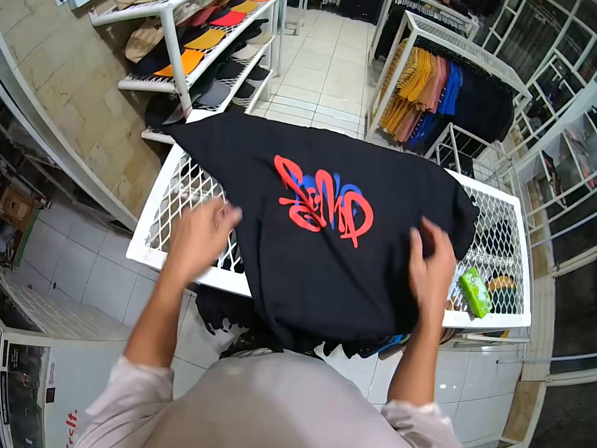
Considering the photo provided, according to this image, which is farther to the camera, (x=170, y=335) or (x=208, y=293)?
(x=208, y=293)

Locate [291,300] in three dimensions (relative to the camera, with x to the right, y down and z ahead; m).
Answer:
(-0.011, 0.129, 0.420)

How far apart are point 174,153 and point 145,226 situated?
180mm

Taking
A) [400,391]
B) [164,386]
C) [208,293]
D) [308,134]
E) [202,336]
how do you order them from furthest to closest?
[202,336]
[208,293]
[308,134]
[400,391]
[164,386]

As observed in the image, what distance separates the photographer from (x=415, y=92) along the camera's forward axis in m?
1.33

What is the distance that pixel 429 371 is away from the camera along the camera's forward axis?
340 millimetres

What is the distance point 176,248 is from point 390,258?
37.6 centimetres

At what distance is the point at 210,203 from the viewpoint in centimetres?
37.3

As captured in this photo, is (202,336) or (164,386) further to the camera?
(202,336)

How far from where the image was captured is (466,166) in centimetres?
140.8

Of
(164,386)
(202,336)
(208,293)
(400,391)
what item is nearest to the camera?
(164,386)

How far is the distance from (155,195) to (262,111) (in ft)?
5.60

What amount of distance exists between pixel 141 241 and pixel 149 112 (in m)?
0.62

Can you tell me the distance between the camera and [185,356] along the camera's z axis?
1237 millimetres

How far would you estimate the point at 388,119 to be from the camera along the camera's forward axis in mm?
1702

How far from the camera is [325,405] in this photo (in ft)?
0.85

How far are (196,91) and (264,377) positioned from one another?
3.134 ft

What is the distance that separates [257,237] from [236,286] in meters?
0.09

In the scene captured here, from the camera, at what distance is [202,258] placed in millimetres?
346

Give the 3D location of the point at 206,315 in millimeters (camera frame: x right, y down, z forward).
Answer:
(-274, 279, 709)

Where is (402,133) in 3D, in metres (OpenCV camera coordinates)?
(0.790, -0.674, 1.747)

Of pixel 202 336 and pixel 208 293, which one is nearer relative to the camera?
pixel 208 293

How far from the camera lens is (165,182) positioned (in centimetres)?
48.3
